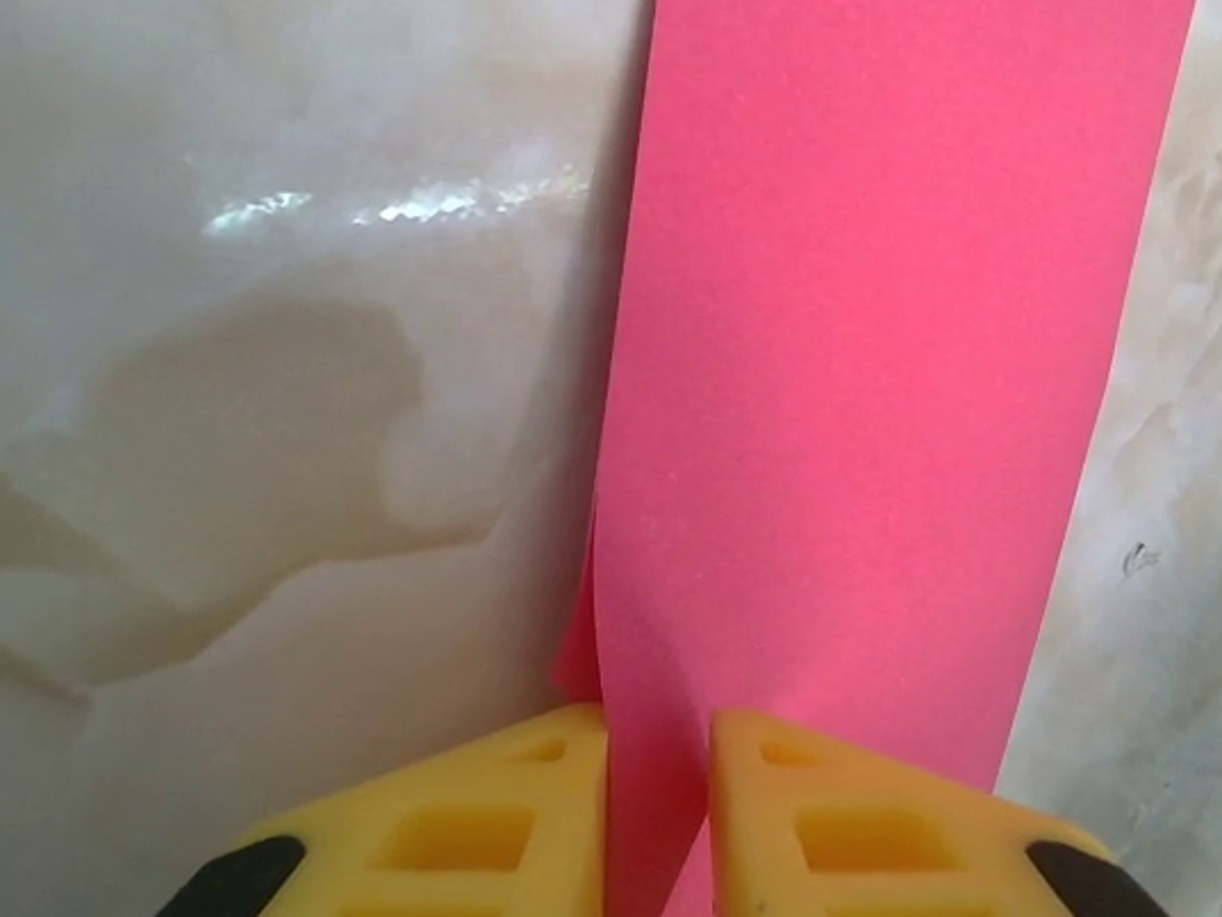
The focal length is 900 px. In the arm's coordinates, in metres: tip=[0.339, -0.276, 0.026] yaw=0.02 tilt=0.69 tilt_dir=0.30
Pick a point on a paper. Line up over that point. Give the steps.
Paper: at (913, 67)
Spot straight below the gripper: (631, 721)
Error right in the image ≈ 0.041 m
Error up in the image ≈ 0.070 m
Image right, in the arm's axes = (cos(yaw), sin(yaw)) = (cos(0.02), sin(0.02)) = (1.000, 0.020)
Image up, in the arm's axes = (-sin(yaw), cos(yaw)) = (-0.020, 1.000)
Move = error right × image right + error up × image up = 0.041 × (1.000, 0.020) + 0.070 × (-0.020, 1.000) = (0.040, 0.071) m
Goal = tip + move = (0.339, -0.276) + (0.040, 0.071) = (0.379, -0.205) m
Length of the move = √(0.040² + 0.071²) = 0.081 m
Lined up before moving (within 0.02 m)? 0.081 ≥ 0.02, so no
